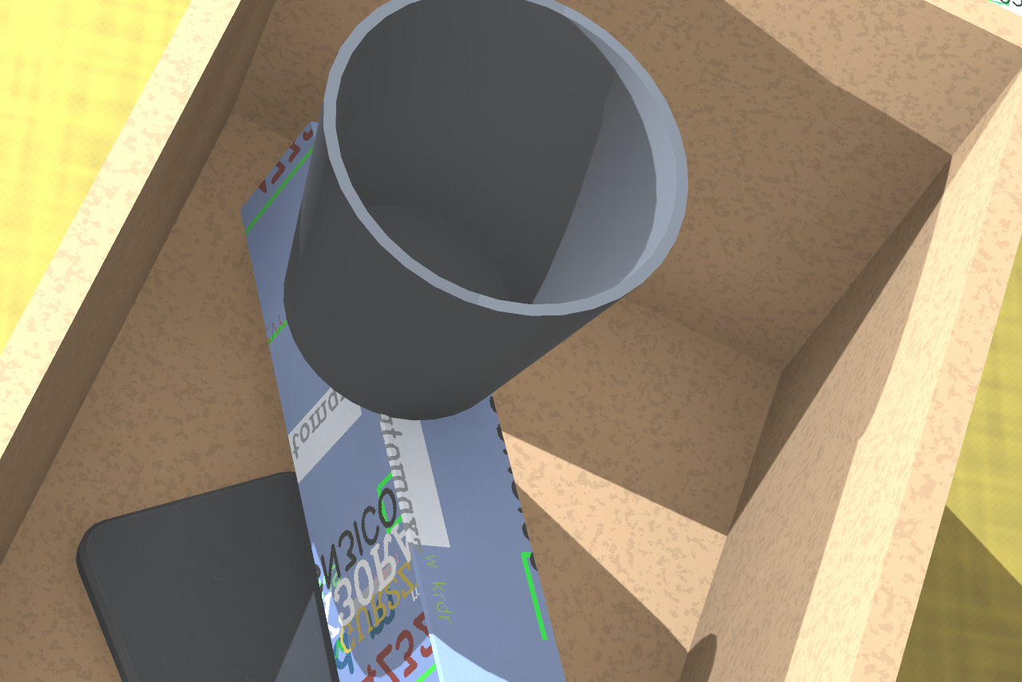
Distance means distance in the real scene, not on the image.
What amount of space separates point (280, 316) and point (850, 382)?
157 millimetres

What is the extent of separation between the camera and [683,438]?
2.702ft

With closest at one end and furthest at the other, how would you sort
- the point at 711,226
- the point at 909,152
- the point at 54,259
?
the point at 54,259, the point at 909,152, the point at 711,226

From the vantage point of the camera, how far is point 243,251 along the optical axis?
810 mm

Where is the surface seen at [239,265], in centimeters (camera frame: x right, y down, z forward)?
(-7.7, -2.1, 80.7)

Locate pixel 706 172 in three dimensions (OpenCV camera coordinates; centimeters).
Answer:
(5.4, -4.7, 78.5)

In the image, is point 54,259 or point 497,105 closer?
point 54,259

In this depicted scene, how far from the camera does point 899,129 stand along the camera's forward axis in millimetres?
747

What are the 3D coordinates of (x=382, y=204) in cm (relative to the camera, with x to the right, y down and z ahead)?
(-3.4, -3.6, 75.2)

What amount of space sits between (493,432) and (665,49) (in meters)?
0.111

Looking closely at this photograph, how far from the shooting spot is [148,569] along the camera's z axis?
0.742 meters

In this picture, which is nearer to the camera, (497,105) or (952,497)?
(497,105)

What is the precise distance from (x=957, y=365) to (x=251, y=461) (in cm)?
21.6

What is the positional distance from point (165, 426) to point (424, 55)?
13.8cm

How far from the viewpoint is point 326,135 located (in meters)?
0.657

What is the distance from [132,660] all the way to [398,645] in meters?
0.073

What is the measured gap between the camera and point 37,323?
1.921 feet

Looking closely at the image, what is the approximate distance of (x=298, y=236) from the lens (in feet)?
2.308

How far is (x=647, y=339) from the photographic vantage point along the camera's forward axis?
2.748 feet

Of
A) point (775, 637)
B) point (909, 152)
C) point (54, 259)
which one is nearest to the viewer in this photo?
point (54, 259)

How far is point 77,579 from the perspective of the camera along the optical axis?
2.440ft

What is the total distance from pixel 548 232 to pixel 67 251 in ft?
0.568

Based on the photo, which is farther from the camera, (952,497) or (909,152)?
(952,497)
